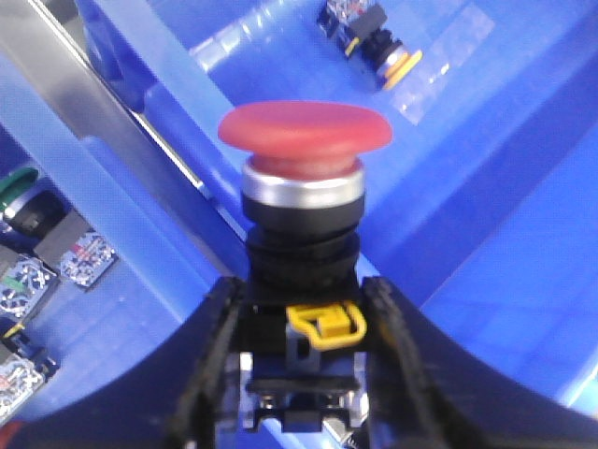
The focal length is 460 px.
How long is the red button located at (297, 139) in actual size (mm)? Answer in a sentence.
The object referred to as the red button located at (297, 139) is roughly 37mm long.
How far is the red button located at (297, 139) from me, looking through this camera (mm)? Answer in a sentence.
The red button located at (297, 139) sits 94mm from the camera.
